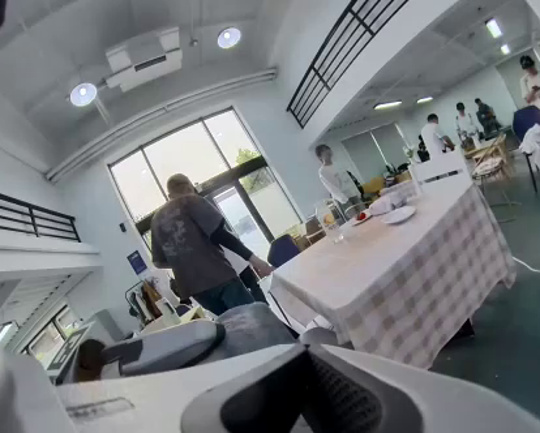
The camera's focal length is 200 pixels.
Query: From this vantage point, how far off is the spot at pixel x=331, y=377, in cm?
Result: 6.7
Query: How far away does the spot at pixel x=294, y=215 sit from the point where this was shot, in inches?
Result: 189.1
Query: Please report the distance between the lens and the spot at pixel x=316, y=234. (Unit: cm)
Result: 375.2
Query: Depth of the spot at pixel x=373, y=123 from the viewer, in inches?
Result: 202.9
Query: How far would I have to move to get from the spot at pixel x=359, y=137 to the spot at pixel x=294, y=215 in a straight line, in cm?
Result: 304.2
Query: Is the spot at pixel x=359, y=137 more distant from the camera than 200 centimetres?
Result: yes
